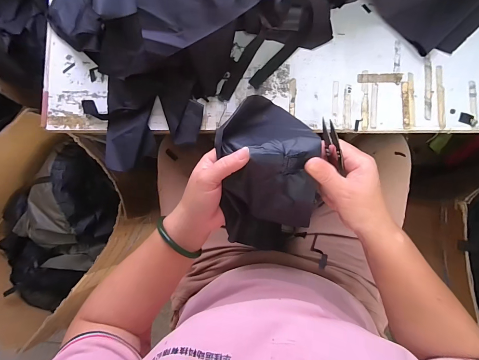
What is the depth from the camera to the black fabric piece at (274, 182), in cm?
35.5
